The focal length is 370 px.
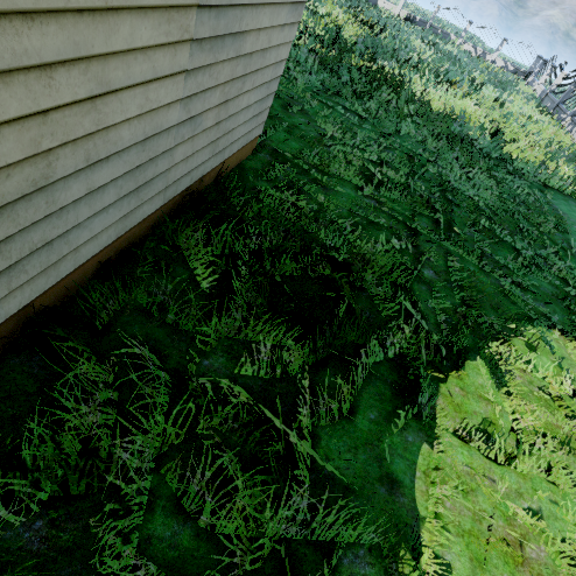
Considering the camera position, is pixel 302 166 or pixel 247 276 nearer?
pixel 247 276

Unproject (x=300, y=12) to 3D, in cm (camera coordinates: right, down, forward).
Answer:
(16, -384, 502)

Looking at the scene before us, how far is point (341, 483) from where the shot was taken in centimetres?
328

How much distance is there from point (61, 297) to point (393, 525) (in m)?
3.46

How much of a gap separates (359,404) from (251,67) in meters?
4.10

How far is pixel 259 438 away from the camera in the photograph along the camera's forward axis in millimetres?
3143

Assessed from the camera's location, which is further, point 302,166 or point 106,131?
point 302,166

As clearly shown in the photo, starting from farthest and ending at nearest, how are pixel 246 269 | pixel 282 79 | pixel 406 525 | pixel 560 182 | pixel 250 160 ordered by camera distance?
1. pixel 560 182
2. pixel 282 79
3. pixel 250 160
4. pixel 246 269
5. pixel 406 525

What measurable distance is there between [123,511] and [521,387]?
4.64 metres

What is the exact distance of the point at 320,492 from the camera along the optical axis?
10.4 feet

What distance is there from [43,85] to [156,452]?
100 inches

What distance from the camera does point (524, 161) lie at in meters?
12.2

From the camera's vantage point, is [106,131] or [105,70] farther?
[106,131]

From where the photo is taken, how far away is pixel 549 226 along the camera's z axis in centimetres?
946

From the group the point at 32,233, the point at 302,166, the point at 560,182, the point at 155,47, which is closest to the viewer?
the point at 32,233

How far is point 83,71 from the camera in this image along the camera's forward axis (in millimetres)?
2137

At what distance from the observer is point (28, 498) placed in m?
2.41

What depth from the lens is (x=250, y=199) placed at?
5163 mm

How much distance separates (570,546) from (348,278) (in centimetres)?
344

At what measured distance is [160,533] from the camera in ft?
8.43

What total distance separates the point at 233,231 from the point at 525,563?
176 inches

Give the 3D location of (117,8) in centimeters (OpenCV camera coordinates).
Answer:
(-103, -169, 212)

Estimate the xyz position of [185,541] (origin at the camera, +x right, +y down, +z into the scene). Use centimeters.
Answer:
(-70, 172, 260)
